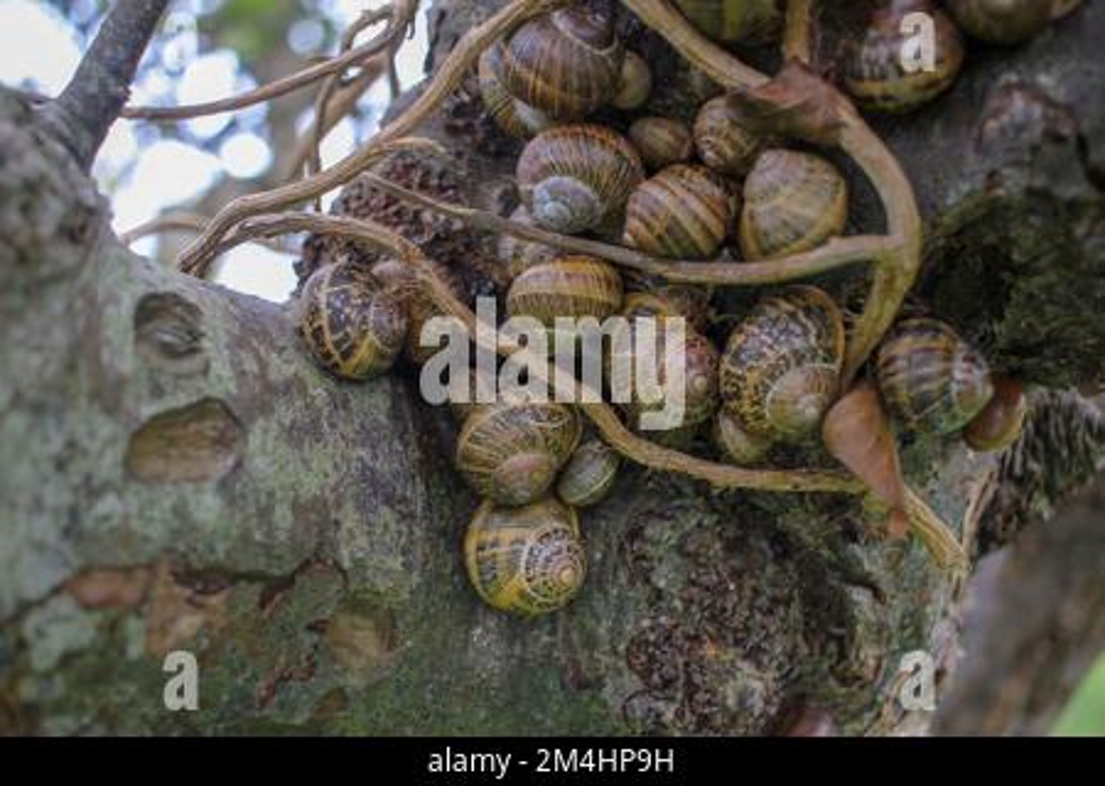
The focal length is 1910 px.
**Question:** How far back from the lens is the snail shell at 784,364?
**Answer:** 38.3 cm

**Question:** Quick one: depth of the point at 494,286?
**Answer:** 41.7 cm

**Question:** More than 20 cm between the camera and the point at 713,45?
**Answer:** yes

